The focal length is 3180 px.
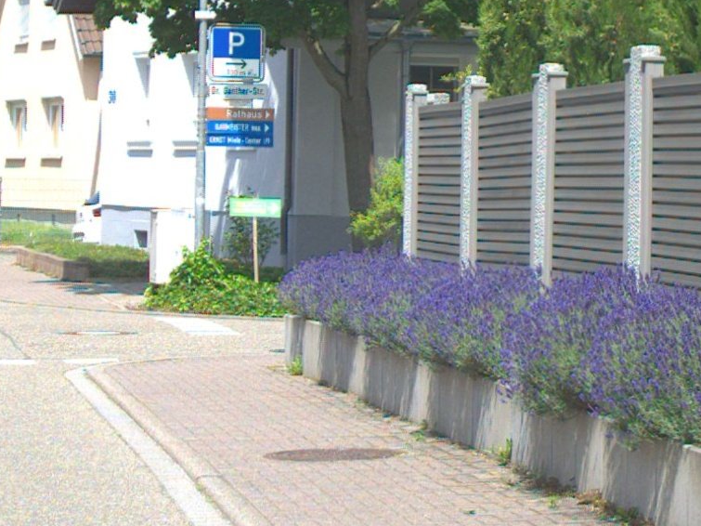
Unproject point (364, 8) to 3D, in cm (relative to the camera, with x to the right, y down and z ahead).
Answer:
(16, -299, 3781)

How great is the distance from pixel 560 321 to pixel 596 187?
355 centimetres

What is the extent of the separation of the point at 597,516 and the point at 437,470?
2519 mm

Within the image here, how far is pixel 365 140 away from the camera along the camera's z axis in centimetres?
4459

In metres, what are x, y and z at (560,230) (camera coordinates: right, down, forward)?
(1.24, -0.19, 18.89)

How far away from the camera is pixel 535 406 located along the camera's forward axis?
48.8ft

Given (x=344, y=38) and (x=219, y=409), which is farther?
(x=344, y=38)

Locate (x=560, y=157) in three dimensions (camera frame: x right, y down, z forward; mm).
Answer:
(1240, -621, 18956)

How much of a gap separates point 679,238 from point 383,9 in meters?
22.8

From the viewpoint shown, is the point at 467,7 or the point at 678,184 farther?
the point at 467,7

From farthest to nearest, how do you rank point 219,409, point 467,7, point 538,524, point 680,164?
point 467,7 > point 219,409 > point 680,164 > point 538,524

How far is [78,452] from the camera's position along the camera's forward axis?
18.2 metres

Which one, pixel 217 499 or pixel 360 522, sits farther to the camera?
pixel 217 499

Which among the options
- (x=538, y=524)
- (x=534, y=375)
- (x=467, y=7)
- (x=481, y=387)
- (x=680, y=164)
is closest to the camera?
(x=538, y=524)

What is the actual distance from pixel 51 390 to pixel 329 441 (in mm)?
4969

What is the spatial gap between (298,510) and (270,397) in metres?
7.47

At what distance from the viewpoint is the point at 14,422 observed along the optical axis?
20250 millimetres

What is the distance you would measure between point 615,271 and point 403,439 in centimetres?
178

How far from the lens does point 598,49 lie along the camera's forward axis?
18.6m

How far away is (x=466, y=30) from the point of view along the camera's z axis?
39953 mm

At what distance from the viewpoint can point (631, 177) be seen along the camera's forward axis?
17264 mm

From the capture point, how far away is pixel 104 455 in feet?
58.8

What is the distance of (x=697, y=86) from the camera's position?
1617 cm
